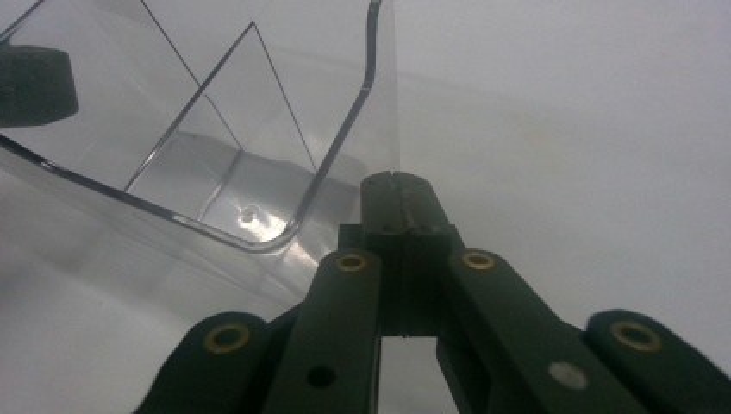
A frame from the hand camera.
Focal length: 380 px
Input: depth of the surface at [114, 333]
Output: 151 millimetres.
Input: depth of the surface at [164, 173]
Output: 184 millimetres.
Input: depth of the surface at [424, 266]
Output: 82 millimetres.
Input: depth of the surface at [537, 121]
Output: 176 millimetres.
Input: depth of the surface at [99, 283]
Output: 162 millimetres.
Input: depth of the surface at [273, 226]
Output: 165 millimetres.
